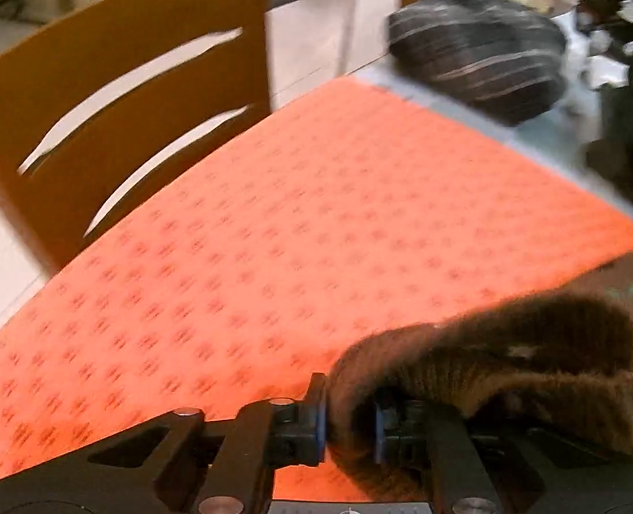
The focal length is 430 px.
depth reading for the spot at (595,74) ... 57.6 centimetres
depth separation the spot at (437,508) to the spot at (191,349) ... 18.7 centimetres
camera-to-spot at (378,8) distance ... 110.6 centimetres
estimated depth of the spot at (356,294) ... 28.0 centimetres
